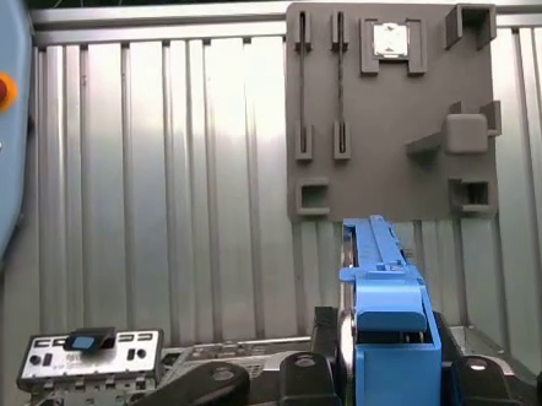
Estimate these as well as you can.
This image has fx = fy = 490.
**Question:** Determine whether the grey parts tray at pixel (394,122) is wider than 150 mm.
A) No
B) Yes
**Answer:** B)

